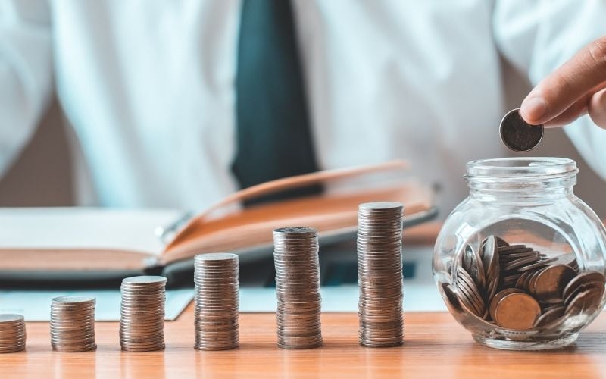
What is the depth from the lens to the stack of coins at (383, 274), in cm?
87.3
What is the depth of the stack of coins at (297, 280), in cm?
87.6
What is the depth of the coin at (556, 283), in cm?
84.1
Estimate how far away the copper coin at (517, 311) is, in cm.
84.4
